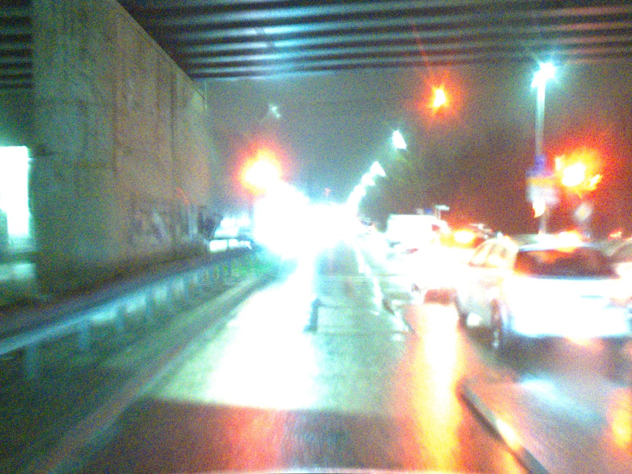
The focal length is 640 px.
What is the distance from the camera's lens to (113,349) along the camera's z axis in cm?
718

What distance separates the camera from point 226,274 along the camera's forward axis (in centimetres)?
1811

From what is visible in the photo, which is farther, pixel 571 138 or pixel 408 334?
pixel 571 138

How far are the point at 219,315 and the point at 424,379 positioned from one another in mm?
4697

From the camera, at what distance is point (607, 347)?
7623mm

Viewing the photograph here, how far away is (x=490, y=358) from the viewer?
752 centimetres

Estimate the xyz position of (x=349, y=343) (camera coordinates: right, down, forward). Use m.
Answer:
(0.44, 1.33, 8.40)

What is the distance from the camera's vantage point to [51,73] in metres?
9.18

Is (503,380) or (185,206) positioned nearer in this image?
(503,380)

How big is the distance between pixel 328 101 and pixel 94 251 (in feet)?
50.4

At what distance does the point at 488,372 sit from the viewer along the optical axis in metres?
6.92

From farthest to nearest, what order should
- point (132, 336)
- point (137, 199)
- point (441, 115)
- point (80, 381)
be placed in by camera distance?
point (441, 115)
point (137, 199)
point (132, 336)
point (80, 381)

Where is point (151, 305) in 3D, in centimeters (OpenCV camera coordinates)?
(-280, 112, 1088)

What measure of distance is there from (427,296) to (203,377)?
7.87 meters

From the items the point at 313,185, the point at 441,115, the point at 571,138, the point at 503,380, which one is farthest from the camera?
the point at 313,185

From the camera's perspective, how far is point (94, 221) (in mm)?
9304

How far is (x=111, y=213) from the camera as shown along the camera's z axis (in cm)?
949

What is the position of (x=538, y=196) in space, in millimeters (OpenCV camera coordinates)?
(13875, -2373, 39810)

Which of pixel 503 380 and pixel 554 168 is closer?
pixel 503 380

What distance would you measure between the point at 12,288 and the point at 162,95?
5943 millimetres

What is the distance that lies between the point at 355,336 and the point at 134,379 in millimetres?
3856

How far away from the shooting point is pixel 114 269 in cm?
957

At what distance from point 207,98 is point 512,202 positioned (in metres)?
27.8
